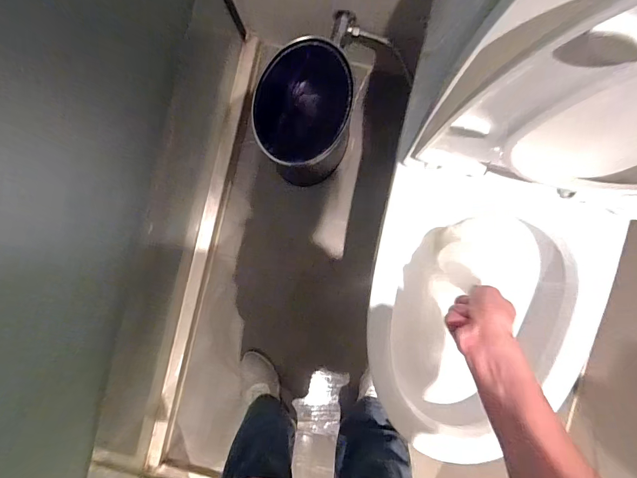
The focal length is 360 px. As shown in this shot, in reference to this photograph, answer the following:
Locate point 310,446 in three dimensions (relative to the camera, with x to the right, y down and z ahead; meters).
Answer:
(-0.023, 0.559, 0.970)

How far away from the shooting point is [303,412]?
0.992 meters

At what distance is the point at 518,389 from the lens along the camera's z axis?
362 mm

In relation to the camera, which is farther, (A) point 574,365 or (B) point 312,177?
(B) point 312,177

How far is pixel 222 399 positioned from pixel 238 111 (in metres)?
0.761

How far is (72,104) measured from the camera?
479 millimetres

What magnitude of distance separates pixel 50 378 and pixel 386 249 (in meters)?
0.554

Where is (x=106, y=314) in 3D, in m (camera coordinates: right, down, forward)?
(-0.373, 0.133, 0.634)

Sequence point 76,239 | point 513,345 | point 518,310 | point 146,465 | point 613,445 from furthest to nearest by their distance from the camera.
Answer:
1. point 146,465
2. point 613,445
3. point 518,310
4. point 76,239
5. point 513,345

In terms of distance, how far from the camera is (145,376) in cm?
96.0

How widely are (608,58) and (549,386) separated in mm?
509

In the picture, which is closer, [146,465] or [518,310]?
[518,310]

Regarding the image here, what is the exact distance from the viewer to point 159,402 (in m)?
0.963

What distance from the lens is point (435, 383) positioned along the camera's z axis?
0.694 m

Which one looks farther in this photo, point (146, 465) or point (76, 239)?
point (146, 465)

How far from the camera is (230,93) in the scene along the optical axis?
905mm

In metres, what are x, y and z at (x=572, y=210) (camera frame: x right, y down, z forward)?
(0.430, -0.048, 0.611)

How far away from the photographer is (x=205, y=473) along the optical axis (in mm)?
1001

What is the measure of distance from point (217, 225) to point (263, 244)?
0.133 metres

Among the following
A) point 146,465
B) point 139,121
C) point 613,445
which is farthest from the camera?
point 146,465

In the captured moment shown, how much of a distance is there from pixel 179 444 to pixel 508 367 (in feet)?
3.177

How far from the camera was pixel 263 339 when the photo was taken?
100.4 centimetres

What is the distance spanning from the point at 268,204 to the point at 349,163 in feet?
0.801
